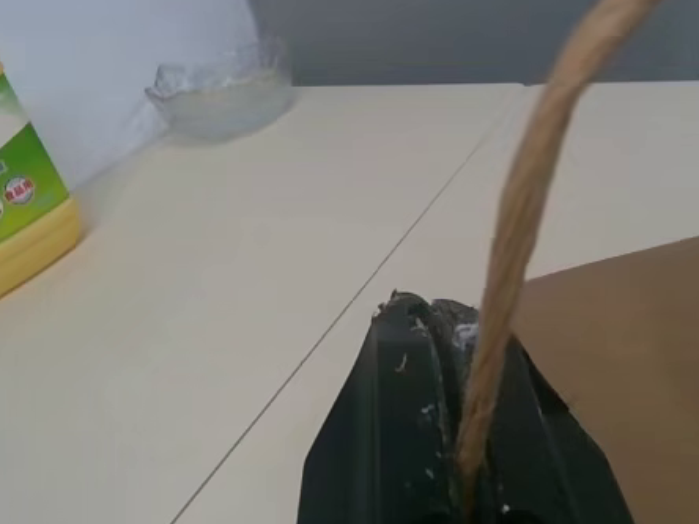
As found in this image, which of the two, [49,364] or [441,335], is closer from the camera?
[441,335]

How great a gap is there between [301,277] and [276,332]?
5.3 centimetres

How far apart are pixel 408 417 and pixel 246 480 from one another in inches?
9.30

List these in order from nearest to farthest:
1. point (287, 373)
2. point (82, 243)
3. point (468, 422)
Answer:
point (468, 422) < point (287, 373) < point (82, 243)

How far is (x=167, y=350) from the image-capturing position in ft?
1.234

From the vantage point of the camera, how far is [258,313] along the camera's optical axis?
1.257ft

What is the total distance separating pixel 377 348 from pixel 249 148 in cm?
56.8

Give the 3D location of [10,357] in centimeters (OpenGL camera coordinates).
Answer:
(-22.2, -6.3, -41.3)

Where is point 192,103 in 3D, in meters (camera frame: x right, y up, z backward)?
(-0.155, 0.158, -0.623)

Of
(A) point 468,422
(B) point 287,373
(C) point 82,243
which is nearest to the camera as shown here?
(A) point 468,422

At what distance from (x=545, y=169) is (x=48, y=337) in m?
0.432

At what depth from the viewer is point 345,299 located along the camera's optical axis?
0.373 metres

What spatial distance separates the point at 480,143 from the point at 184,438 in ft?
1.069

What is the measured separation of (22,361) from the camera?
408 mm

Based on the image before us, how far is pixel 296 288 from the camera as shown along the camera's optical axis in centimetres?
39.6

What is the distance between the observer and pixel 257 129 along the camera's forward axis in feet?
2.161

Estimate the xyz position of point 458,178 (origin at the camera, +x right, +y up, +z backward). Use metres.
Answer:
(0.082, 0.063, -0.463)

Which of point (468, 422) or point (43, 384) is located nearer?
point (468, 422)

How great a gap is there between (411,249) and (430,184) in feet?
0.277

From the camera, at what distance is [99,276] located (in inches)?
18.83

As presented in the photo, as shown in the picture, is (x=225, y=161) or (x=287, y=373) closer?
(x=287, y=373)

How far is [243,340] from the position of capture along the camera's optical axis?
1.200ft

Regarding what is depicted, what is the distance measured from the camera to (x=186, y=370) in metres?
0.355
